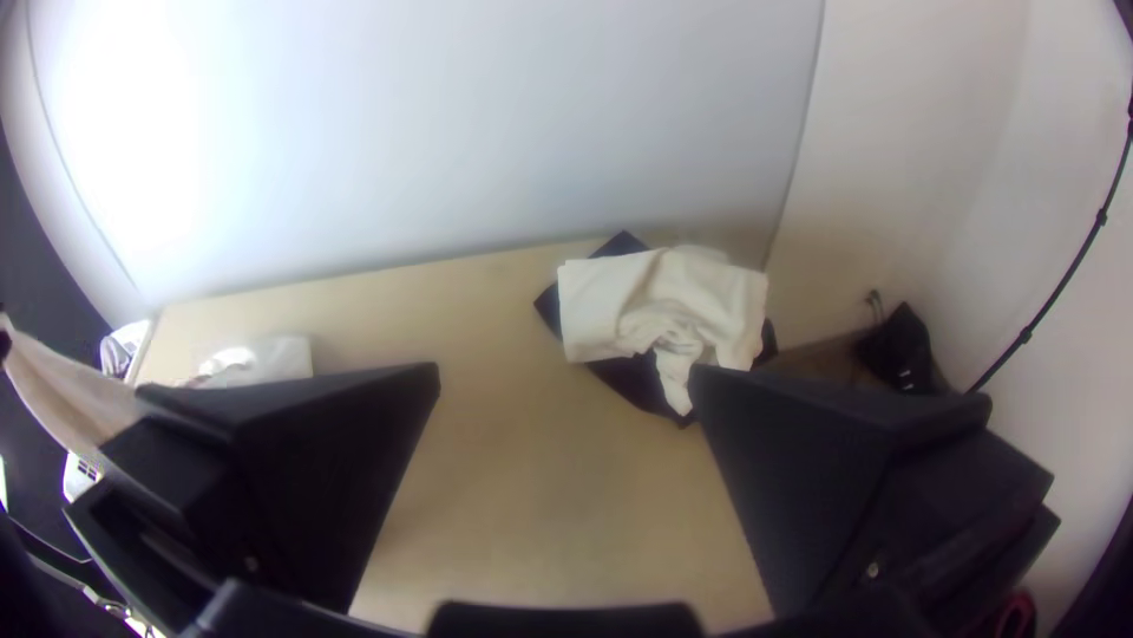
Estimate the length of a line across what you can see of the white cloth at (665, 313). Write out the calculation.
True size ≈ 18.6 cm
Edge pixels: (659, 249), (675, 410)
Size in pixels = √((675 − 659)² + (410 − 249)²) = 162 px
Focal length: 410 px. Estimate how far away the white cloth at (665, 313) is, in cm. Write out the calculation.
Distance from the camera = focal length × true size / size in pixels = 410 × 18.6 / 162 = 47.1 cm
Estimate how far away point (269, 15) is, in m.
0.41
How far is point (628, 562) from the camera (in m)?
0.32
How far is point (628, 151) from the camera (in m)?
0.69
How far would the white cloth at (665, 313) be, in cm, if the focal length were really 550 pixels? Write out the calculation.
Distance from the camera = focal length × true size / size in pixels = 550 × 18.6 / 162 = 63.1 cm
